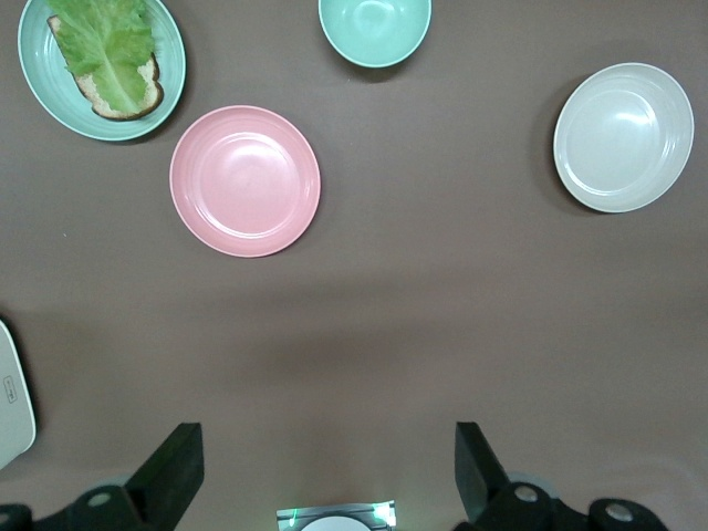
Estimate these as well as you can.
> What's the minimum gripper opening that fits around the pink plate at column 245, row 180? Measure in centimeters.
Approx. 20.1 cm
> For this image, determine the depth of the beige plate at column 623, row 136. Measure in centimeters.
Approx. 59.0 cm
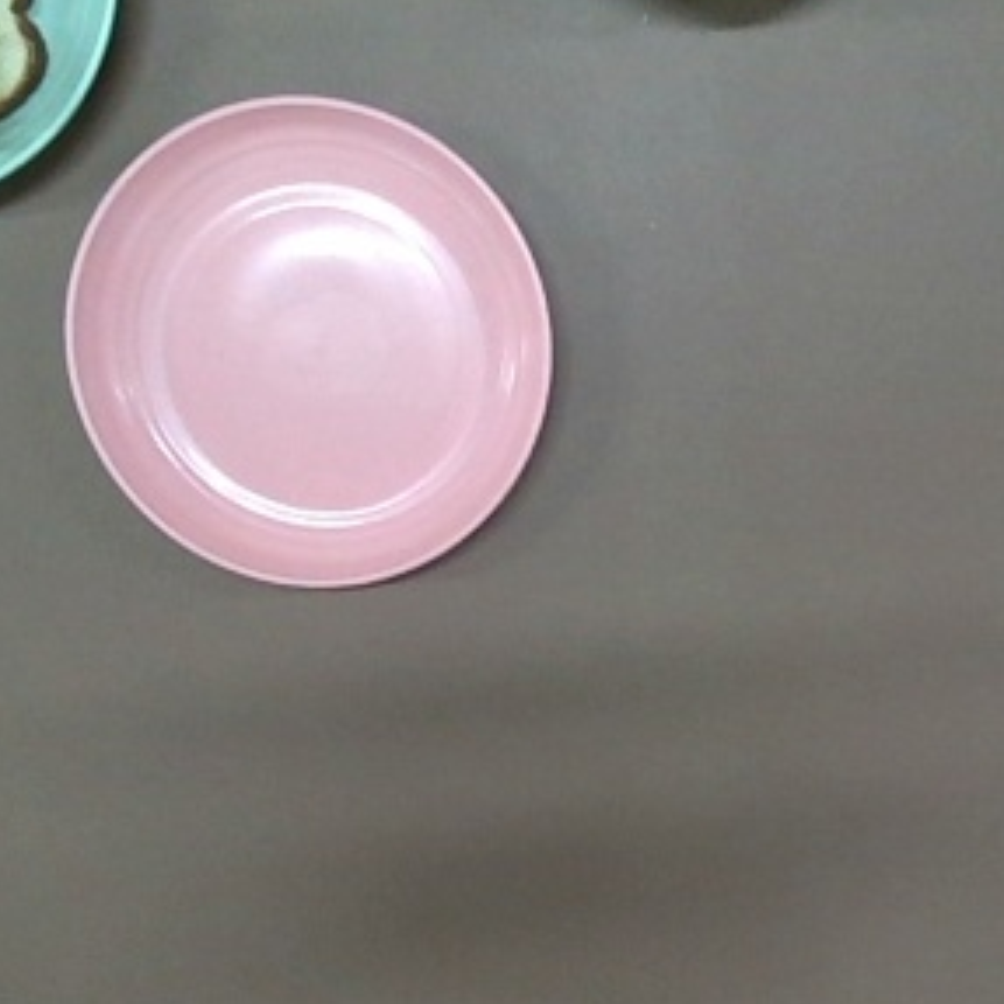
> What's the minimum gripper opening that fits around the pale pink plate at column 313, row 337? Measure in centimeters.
Approx. 20.1 cm
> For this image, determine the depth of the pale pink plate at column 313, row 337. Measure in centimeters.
Approx. 57.7 cm
